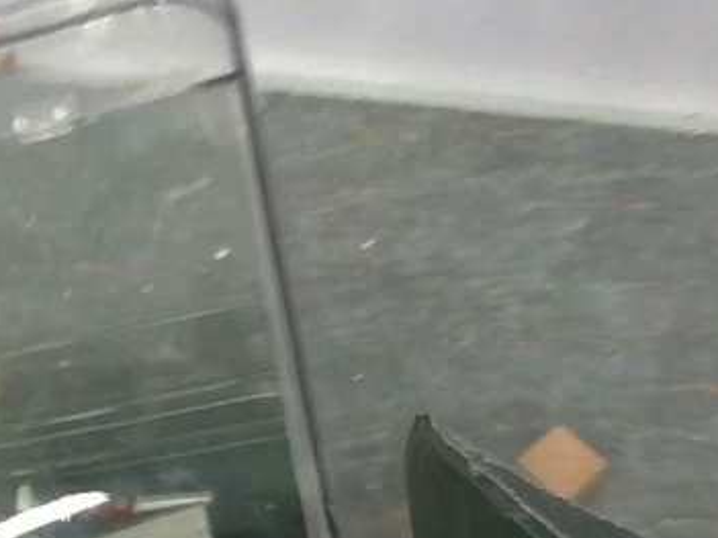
Would the spot at pixel column 565, row 56 be more than 29 centimeters from the camera in this shot?
yes
distance from the spot at pixel column 467, row 279 to the spot at pixel column 287, row 160? Roughly is fine.
about 16 centimeters
Which is closer to the camera if you compare the spot at pixel column 330, row 418 and the spot at pixel column 596, row 174?
the spot at pixel column 330, row 418
